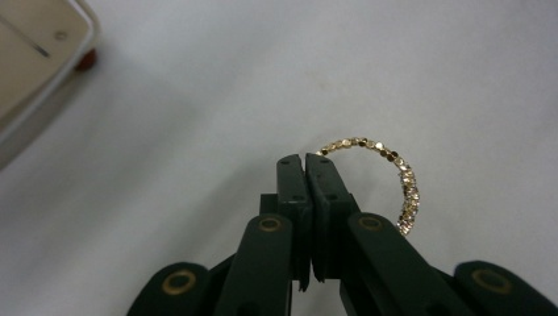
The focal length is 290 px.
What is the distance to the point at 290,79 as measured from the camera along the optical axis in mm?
137

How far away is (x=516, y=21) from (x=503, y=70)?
0.031 metres

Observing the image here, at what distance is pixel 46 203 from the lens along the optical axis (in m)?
0.120

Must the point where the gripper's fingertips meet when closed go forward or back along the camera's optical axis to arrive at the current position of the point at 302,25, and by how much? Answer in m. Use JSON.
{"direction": "forward", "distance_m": 0.032}

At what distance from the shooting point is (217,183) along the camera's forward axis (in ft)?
0.401

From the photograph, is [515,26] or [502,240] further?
[515,26]

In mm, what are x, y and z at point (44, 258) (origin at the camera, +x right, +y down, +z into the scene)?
(-94, 40, 113)

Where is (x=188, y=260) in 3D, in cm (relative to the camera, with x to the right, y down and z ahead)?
(-3.6, 4.0, 11.3)

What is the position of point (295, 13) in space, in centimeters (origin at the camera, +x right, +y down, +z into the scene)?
(0.9, -7.5, 14.8)

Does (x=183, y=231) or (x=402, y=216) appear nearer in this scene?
(x=402, y=216)

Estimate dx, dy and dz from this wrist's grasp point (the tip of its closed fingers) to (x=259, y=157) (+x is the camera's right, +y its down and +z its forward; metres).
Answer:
(-0.018, -0.008, 0.012)

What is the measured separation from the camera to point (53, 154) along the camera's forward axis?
12.7cm

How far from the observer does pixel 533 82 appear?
13.4 cm

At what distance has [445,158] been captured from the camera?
0.407 feet

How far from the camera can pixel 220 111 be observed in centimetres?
13.2

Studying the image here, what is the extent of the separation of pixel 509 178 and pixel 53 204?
0.195 meters

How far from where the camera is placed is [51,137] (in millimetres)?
129

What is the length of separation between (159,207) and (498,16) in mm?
189

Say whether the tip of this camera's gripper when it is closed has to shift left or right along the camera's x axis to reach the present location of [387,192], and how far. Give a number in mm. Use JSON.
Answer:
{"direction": "right", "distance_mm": 36}

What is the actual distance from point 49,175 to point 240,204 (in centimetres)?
8.5

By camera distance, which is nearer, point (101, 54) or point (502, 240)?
point (502, 240)

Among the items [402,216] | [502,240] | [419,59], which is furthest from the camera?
[419,59]

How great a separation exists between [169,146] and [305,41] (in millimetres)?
84

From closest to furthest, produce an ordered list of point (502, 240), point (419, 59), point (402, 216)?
point (402, 216), point (502, 240), point (419, 59)

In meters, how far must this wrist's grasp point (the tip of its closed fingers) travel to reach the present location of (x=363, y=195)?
0.028

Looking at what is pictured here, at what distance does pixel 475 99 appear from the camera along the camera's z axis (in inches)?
5.20

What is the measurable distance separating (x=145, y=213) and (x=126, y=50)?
84 millimetres
